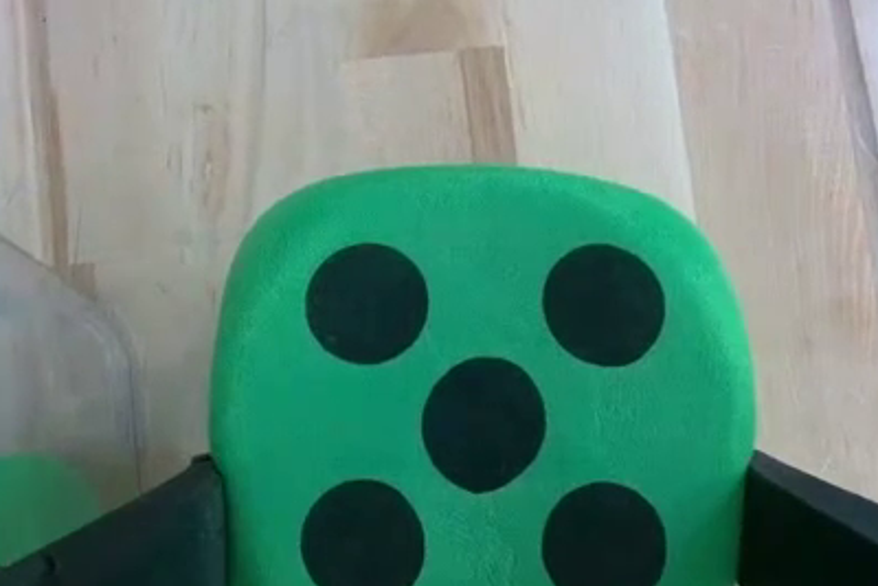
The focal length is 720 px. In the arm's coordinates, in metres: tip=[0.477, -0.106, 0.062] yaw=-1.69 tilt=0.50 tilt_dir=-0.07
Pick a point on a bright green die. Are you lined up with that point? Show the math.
Bright green die: at (479, 431)
Spot straight below the gripper: (494, 500)
Error right in the image ≈ -0.003 m
Error up in the image ≈ 0.010 m
Image right, in the arm's axes = (cos(yaw), sin(yaw)) = (cos(-1.69), sin(-1.69)) = (-0.119, -0.993)
Image up, in the arm's axes = (-sin(yaw), cos(yaw)) = (0.993, -0.119)
Move = error right × image right + error up × image up = -0.003 × (-0.119, -0.993) + 0.010 × (0.993, -0.119) = (0.010, 0.002) m
Target = tip + move = (0.477, -0.106) + (0.010, 0.002) = (0.487, -0.104) m
Length of the move = √(0.010² + 0.002²) = 0.010 m
Lined up (within 0.02 m)? 0.010 < 0.02, so yes
